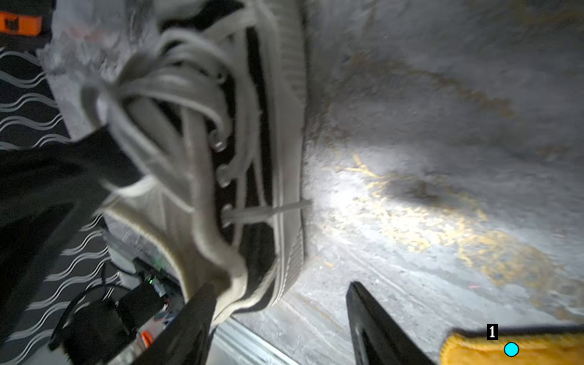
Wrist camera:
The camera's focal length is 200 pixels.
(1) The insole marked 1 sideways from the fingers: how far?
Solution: About 12.5 cm to the right.
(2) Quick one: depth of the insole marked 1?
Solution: The insole marked 1 sits about 11.2 cm away.
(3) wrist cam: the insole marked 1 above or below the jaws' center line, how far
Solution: The insole marked 1 is 4.0 cm down.
